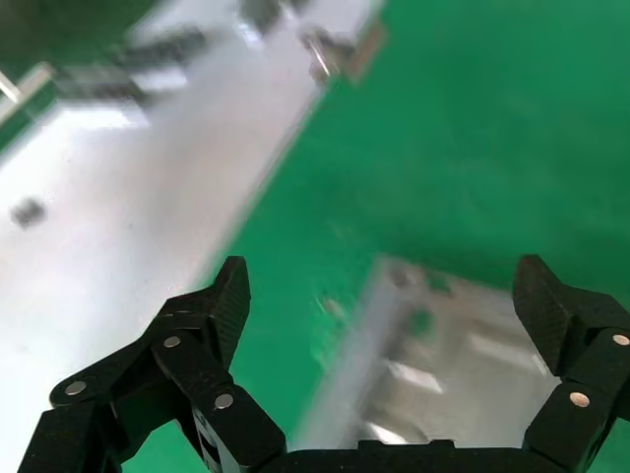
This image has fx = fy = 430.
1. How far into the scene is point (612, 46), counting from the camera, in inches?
That's 11.1 inches.
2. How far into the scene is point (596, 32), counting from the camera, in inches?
That's 11.5 inches.
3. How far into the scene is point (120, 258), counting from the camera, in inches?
That's 13.9 inches.
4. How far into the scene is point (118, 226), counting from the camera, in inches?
That's 14.9 inches.
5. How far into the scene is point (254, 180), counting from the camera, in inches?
That's 15.3 inches.
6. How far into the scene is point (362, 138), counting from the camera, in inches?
That's 11.4 inches.
